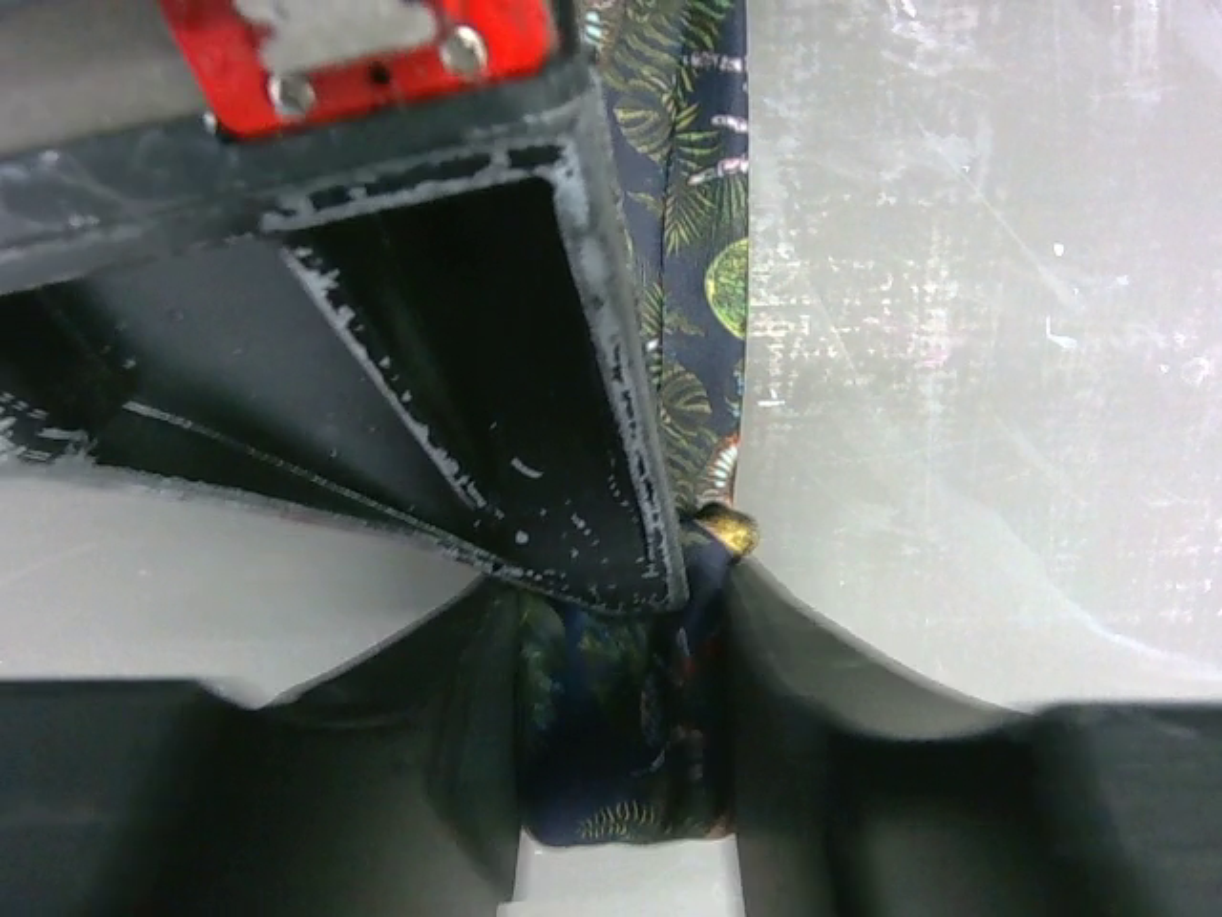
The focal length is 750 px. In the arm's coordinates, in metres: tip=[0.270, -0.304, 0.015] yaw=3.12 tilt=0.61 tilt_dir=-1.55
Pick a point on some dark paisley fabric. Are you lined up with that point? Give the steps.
Dark paisley fabric: pixel (621, 705)
Going straight down, the gripper lands at: (625, 555)
Error right in the picture ≈ 0.001 m
Error up in the picture ≈ -0.012 m
Picture right, in the arm's axes = (cos(yaw), sin(yaw)) = (cos(3.12), sin(3.12)) = (-1.000, 0.022)
Picture up, in the arm's axes = (-sin(yaw), cos(yaw)) = (-0.022, -1.000)
Move = error right · picture right + error up · picture up = 0.001 · (-1.000, 0.022) + (-0.012) · (-0.022, -1.000) = (-0.001, 0.012) m
Target = tip + move = (0.270, -0.304) + (-0.001, 0.012) = (0.269, -0.292) m
Distance to move = √((-0.001)² + 0.012²) = 0.012 m
Lined up (within 0.02 m)? 0.012 < 0.02, so yes
